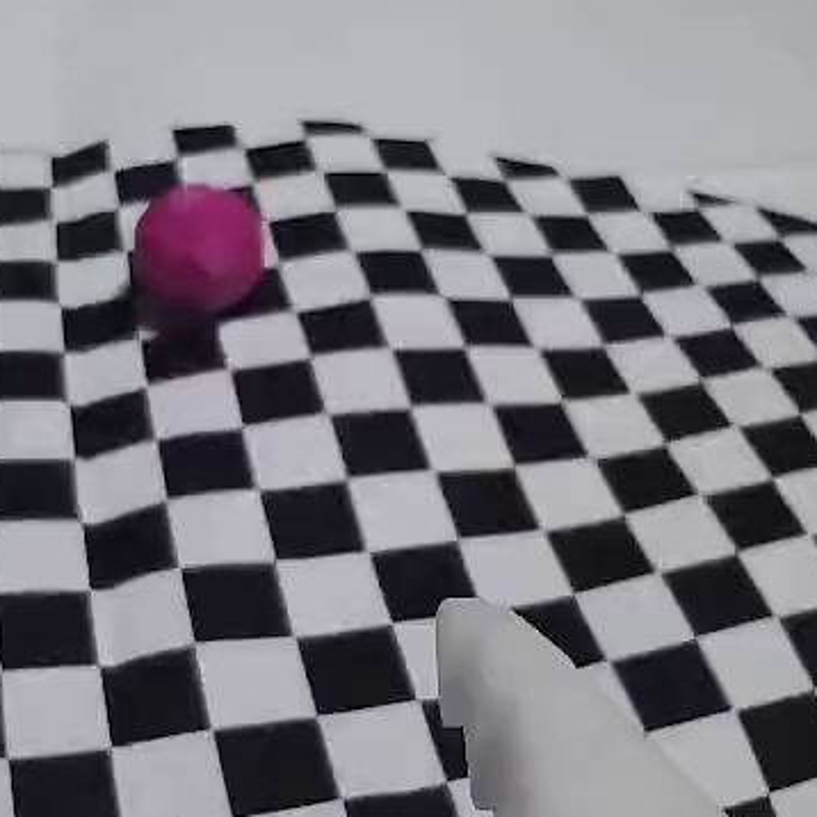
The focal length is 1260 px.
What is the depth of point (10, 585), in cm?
25.2
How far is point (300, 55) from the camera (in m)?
0.431
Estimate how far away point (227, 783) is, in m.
0.220
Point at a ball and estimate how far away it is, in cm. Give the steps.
Pixel: (199, 238)
Edge pixels: (198, 185), (198, 313)
Apparent span = 313 - 185 = 128 px
True span ~ 3.2 cm
Depth = focal length * true span / apparent span = 1260 * 3.2 / 128 = 31.5 cm
